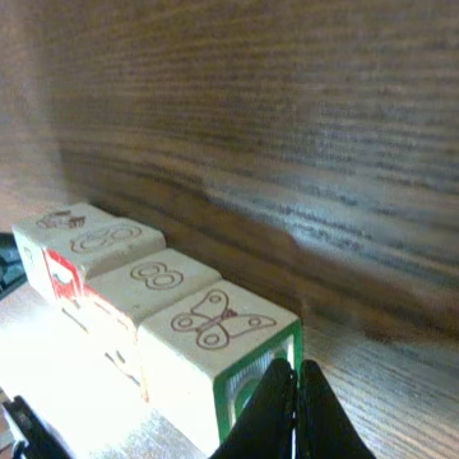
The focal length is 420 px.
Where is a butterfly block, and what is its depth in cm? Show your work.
Location: (212, 339)
Edge pixels: (157, 407), (265, 299)
Size in the image = √((265 − 157)² + (407 − 299)²) = 153 px
Real size ≈ 3.8 cm
Distance = focal length × real size / size in the image = 420 × 3.8 / 153 = 10.4 cm
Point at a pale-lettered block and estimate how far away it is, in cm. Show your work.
Location: (140, 287)
Edge pixels: (104, 349), (174, 250)
Size in the image = √((174 − 104)² + (349 − 250)²) = 121 px
Real size ≈ 3.6 cm
Distance = focal length × real size / size in the image = 420 × 3.6 / 121 = 12.5 cm
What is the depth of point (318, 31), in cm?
8.0
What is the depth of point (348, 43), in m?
0.077
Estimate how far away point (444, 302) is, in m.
0.079
